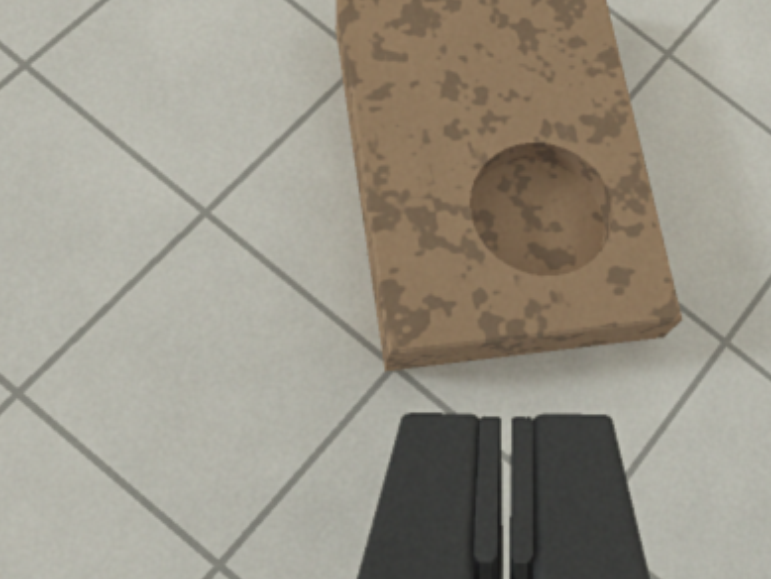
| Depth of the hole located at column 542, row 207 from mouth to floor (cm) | 0.6 cm |
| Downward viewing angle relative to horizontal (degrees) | 69° |
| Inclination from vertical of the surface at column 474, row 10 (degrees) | 90° |
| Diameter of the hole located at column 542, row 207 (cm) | 2.4 cm |
